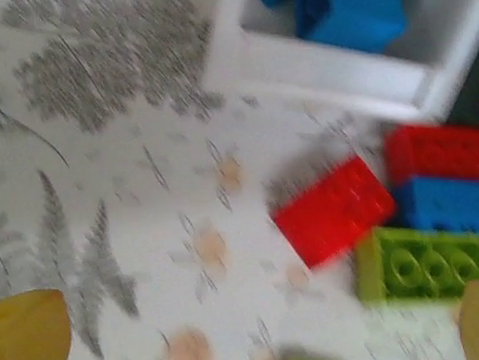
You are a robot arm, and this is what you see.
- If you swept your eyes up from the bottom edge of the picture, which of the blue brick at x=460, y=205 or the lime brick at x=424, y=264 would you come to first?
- The lime brick
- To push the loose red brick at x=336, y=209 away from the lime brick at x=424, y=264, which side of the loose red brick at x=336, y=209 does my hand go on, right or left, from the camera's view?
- Right
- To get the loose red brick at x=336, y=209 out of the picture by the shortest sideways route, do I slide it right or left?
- Right
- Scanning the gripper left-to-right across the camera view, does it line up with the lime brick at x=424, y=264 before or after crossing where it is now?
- After
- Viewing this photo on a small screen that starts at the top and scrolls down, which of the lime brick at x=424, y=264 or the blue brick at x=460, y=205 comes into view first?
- The blue brick
